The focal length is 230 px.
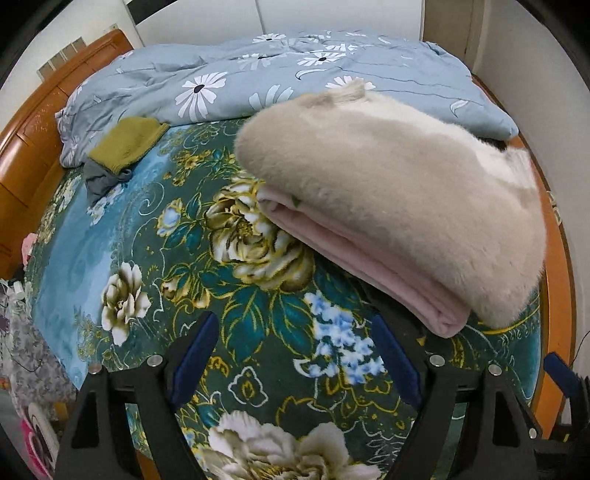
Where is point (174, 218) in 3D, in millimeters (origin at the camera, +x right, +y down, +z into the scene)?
(-234, -64, 398)

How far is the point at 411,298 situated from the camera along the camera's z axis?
20.4 centimetres

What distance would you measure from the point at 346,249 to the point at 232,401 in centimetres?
24.2

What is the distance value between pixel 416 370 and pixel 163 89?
0.910 metres

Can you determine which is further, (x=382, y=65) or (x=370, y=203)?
(x=382, y=65)

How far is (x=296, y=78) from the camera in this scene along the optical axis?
1.392 ft

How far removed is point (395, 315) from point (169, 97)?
2.721 ft

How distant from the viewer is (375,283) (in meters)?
0.232

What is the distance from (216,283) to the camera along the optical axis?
324 millimetres

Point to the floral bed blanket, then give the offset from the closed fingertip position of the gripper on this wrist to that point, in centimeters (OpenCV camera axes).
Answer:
(166, 258), offset (-23.0, -2.0, 23.2)

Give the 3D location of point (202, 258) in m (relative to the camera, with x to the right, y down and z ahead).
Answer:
(-0.149, 0.013, 0.348)

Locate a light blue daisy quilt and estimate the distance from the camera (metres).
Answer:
[258,81], 0.444 metres

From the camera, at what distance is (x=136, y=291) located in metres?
0.347

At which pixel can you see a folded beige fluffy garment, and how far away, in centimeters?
(398,192), 15.7 centimeters

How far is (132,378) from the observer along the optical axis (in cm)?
5.7

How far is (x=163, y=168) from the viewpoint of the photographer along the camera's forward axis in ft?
1.549

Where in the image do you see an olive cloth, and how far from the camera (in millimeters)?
(125,143), 501 millimeters

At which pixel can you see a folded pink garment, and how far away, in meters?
(368,254), 0.220 meters

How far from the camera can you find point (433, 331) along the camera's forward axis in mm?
196

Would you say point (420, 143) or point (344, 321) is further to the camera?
point (344, 321)

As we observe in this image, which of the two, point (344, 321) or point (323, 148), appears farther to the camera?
point (344, 321)

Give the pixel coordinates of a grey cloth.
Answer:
(103, 181)

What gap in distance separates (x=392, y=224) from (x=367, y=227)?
0.022m
